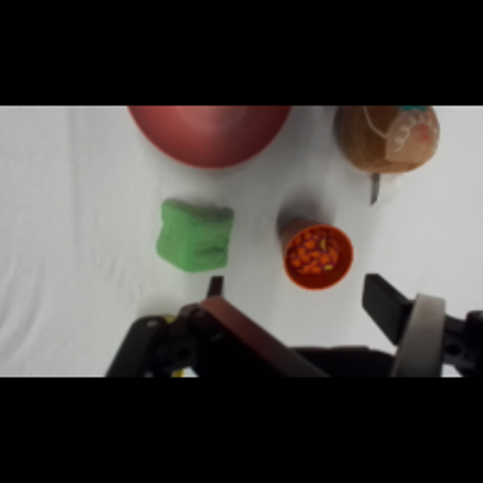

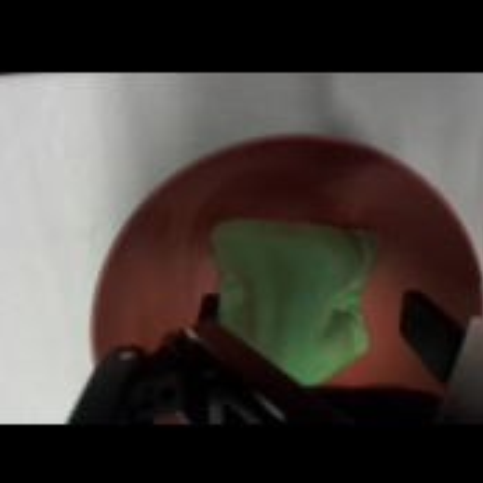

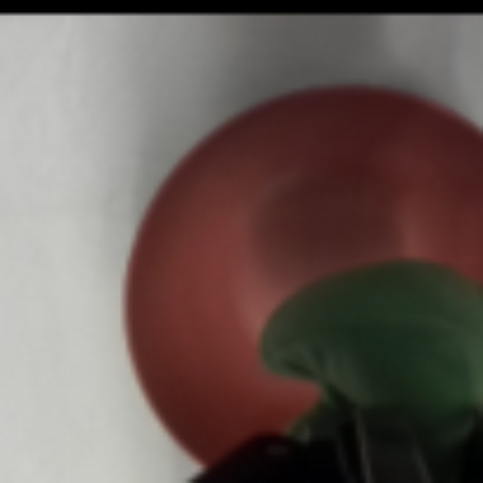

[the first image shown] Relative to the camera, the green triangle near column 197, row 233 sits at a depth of 32.2 centimetres.
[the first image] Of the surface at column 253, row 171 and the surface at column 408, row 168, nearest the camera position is the surface at column 408, row 168.
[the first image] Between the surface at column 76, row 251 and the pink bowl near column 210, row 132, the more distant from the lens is the surface at column 76, row 251.
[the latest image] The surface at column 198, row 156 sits 23.1 centimetres from the camera.
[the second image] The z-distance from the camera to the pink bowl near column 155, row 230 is 15.8 centimetres.
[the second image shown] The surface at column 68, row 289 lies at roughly 20.0 centimetres from the camera.
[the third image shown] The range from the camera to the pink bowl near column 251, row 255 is 28.1 centimetres.
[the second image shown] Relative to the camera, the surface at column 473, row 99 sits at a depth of 19.9 centimetres.
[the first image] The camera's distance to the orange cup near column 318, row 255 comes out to 31.0 centimetres.
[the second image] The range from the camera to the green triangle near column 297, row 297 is 16.0 centimetres.
